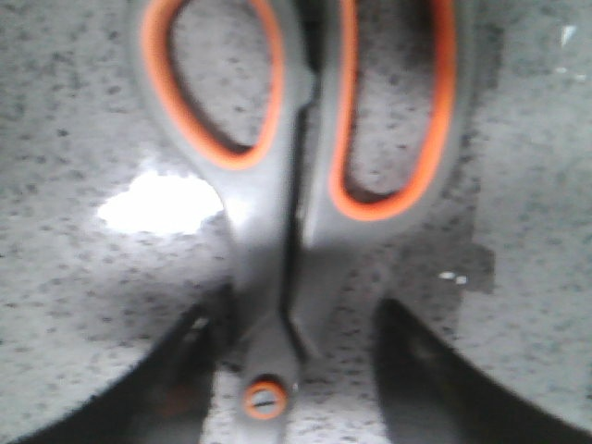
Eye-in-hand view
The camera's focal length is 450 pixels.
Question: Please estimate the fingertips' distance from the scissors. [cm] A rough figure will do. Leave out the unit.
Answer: 3

